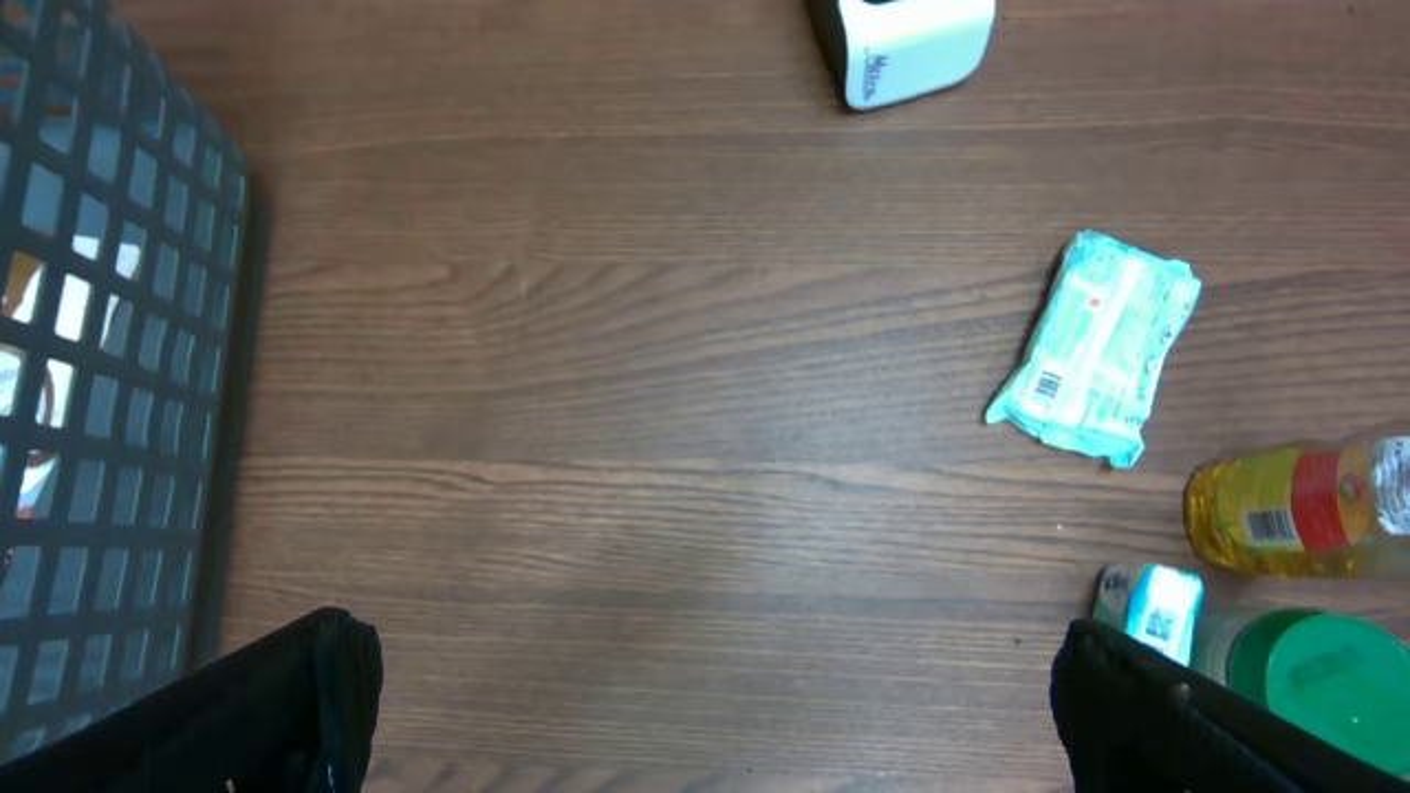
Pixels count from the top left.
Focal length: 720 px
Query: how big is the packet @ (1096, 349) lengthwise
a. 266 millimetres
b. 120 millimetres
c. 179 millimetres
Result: b.
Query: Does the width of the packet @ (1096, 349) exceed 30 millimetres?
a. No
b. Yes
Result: b.
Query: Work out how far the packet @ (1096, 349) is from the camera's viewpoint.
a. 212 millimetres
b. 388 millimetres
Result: b.
